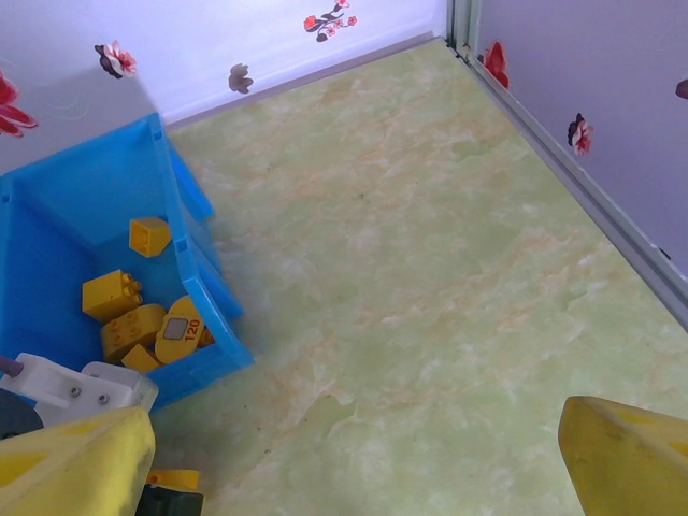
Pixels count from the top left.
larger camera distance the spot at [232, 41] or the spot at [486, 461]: The spot at [232, 41].
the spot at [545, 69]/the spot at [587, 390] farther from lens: The spot at [545, 69].
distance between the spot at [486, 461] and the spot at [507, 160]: 29.3 cm.
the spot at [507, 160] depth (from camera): 43.7 cm.
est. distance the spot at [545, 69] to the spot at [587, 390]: 36.0 cm.
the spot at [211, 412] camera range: 34.7 cm.
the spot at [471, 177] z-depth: 43.3 cm.
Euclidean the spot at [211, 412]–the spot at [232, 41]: 43.4 cm.
